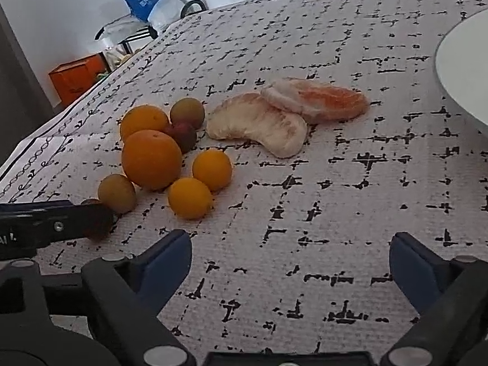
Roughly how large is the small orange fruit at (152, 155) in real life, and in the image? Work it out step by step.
Actual size ≈ 3.8 cm
Opposite edges: (146, 188), (157, 131)
Size in pixels = √((157 - 146)² + (188 - 131)²) = 58 px
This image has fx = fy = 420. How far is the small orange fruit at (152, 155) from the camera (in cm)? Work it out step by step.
Depth = focal length · actual size / size in pixels = 420 · 3.8 / 58 = 27.5 cm
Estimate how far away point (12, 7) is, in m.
2.279
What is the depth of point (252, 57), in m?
0.395
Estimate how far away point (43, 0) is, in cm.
219.9
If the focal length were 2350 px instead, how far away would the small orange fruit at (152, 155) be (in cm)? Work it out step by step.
Depth = focal length · actual size / size in pixels = 2350 · 3.8 / 58 = 154.0 cm
